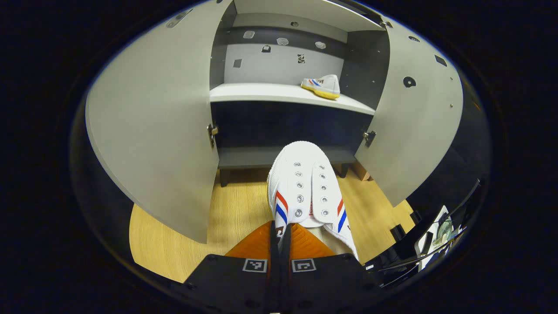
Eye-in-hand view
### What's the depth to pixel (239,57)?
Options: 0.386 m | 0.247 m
0.386 m

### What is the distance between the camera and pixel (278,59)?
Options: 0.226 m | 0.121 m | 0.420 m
0.420 m

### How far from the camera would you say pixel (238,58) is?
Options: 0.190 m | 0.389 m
0.389 m

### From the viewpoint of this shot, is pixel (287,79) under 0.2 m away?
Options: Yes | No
No

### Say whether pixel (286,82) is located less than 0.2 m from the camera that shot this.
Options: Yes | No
No

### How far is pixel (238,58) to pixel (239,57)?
0.008 m

